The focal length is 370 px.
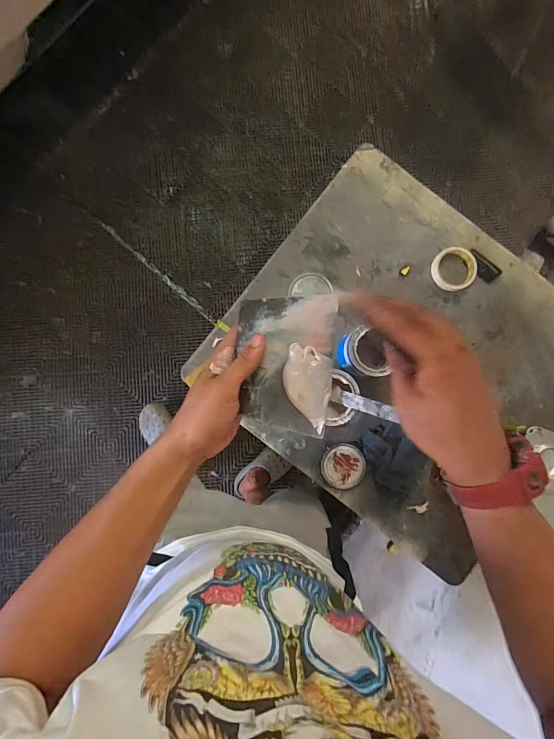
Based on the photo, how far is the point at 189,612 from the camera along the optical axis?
0.338m

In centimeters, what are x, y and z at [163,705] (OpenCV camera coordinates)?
(-6.9, 20.4, 22.7)

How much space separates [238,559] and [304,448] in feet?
1.371

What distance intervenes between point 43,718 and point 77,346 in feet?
4.360

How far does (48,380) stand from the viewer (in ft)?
4.571

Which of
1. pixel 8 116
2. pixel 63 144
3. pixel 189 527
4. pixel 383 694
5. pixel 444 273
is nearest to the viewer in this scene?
pixel 383 694

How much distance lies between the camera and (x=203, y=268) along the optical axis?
1442 millimetres

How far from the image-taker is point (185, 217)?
1.457 meters

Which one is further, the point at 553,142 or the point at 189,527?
the point at 553,142

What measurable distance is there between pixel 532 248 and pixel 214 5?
166.4 centimetres

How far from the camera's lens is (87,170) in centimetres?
142.0

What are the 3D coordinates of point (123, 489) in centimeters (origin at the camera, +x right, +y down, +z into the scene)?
(-13.8, 10.8, 33.5)

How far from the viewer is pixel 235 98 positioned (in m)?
1.471

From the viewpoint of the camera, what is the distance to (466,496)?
1.035ft

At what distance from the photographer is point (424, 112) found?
4.767 feet

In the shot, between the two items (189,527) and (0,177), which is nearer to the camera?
(189,527)

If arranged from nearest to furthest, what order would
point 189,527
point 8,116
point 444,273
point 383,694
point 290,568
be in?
point 383,694
point 290,568
point 189,527
point 444,273
point 8,116

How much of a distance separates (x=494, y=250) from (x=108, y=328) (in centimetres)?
126.8

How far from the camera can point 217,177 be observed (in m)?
1.471

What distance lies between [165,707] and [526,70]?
6.776ft

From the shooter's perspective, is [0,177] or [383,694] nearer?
[383,694]

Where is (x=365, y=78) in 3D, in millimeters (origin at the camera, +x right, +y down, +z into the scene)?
(355, -1159, 1489)

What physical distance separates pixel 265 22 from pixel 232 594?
6.205ft
